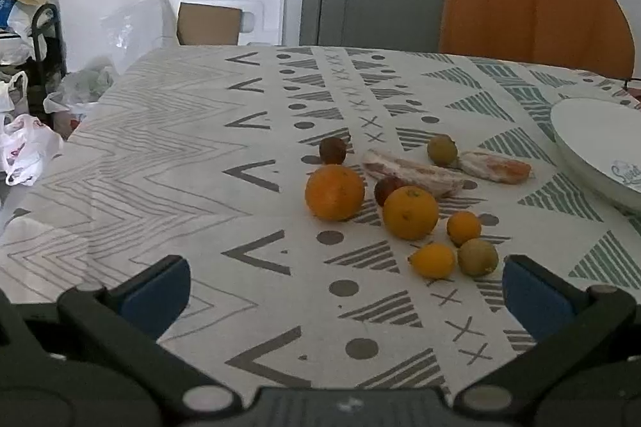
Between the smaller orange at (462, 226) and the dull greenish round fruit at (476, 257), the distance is 3.2 centimetres.
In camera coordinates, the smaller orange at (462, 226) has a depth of 31.9 centimetres.
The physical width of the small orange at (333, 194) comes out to 4.1 centimetres.
